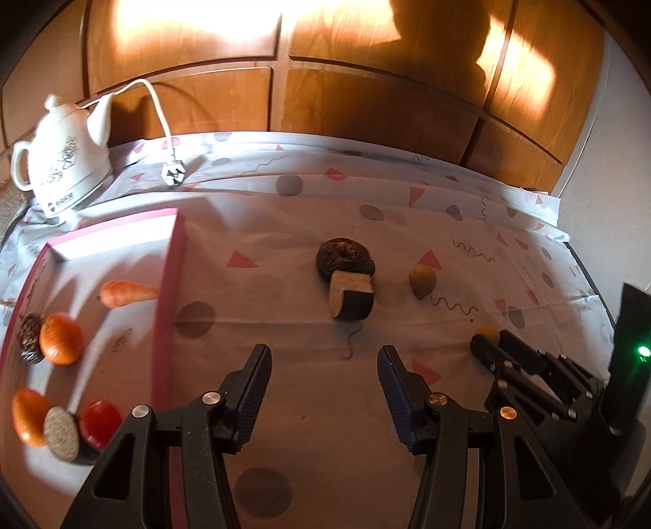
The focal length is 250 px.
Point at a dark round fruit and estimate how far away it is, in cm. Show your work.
Pixel: (337, 254)
Endpoints: (316, 261), (369, 255)
Span in pixels = √((369 - 316)² + (261 - 255)²) = 53 px
Real span ≈ 4.5 cm
Distance from the camera = focal length · real span / span in pixels = 250 · 4.5 / 53 = 21.2 cm
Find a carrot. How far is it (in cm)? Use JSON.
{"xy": [114, 292], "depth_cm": 13.7}
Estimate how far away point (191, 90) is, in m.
0.273
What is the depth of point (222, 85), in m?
0.282
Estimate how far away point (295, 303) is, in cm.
18.5
